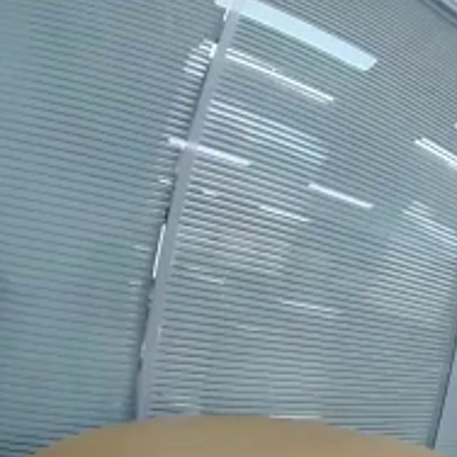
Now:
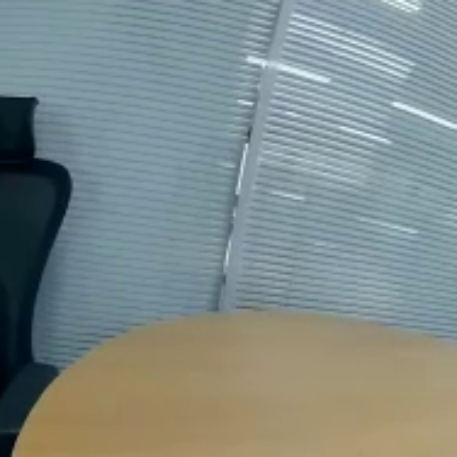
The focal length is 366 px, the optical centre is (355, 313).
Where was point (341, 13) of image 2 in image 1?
[260, 102]
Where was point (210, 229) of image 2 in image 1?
[125, 316]
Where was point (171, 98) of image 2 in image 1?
[88, 182]
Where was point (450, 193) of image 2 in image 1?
[365, 273]
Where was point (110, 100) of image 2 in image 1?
[27, 181]
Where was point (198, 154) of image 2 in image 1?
[114, 239]
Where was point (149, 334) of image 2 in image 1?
[63, 435]
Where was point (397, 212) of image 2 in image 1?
[313, 294]
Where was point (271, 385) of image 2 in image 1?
out of view
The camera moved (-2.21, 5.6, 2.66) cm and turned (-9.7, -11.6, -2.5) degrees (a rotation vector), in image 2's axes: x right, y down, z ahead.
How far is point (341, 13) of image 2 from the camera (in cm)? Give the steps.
Same point in image 1: (260, 102)
Lens distortion: too large to triangulate
Depth ≈ 86.0 cm
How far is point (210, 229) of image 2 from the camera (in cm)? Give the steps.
Same point in image 1: (125, 316)
Lens distortion: too large to triangulate
Depth ≈ 95.3 cm
